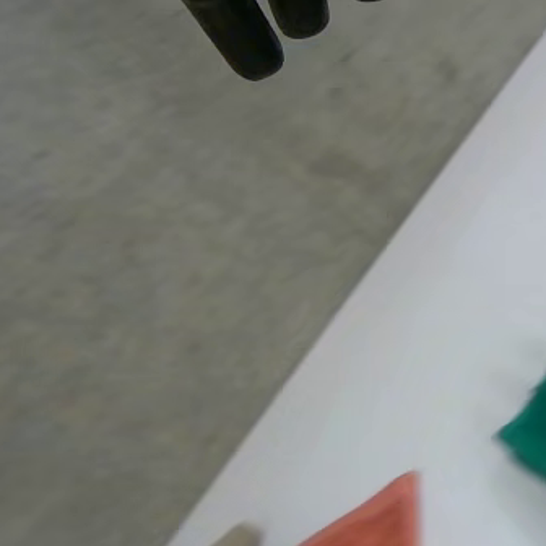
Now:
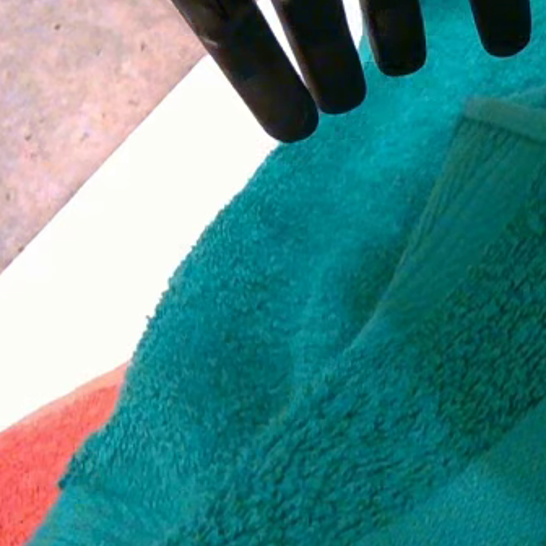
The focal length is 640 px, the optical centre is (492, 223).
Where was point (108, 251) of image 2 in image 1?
[328, 421]
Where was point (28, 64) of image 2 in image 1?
[264, 282]
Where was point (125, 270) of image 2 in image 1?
[345, 437]
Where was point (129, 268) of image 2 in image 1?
[347, 436]
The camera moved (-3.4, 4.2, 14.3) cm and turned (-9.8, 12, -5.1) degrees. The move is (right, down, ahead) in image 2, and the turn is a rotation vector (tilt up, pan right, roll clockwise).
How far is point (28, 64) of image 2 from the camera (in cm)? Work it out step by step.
Same point in image 1: (264, 282)
Lens distortion: too large to triangulate
Estimated depth ≈ 46.5 cm
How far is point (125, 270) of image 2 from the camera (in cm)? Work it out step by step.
Same point in image 1: (345, 437)
Lens distortion: small
With the camera's turn undone = (345, 437) rotated by (9.8, -12, 5.1) degrees = (189, 312)
Parallax in x = 189 - 125 = 64 px
Pixels from centre = 189 - 492 = -303 px
Depth = (focal length · move right - pixels from centre · move ahead) / parallax = (640 · (-3.4) - (-303) · 14.3) / 64 = (-2176 - (-4332.9)) / 64 = 2156.9 / 64 = 33.7 cm
